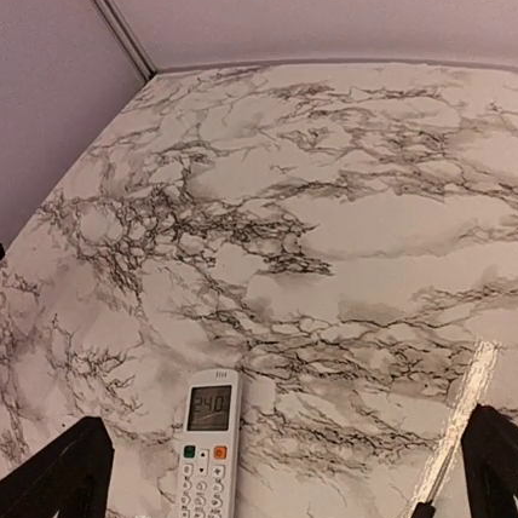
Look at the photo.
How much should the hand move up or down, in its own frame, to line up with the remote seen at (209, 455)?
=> Down by 17.6 cm
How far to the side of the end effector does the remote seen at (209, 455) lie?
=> Left by 5.2 cm
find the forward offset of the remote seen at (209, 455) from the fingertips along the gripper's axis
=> 10.8 cm
